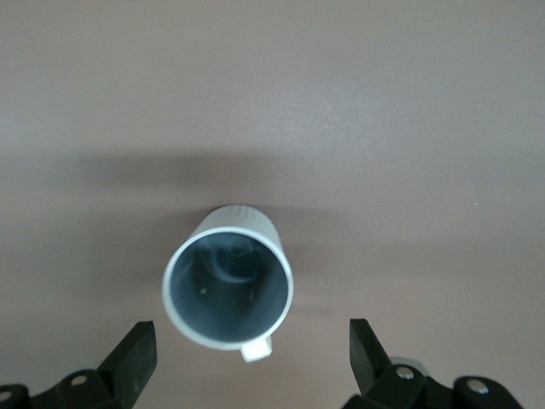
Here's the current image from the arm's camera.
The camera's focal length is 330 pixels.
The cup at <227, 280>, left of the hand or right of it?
left
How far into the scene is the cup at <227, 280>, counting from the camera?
approximately 29.5 centimeters
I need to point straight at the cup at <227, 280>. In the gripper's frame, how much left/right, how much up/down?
3.0 centimeters left, then 2.2 centimeters down
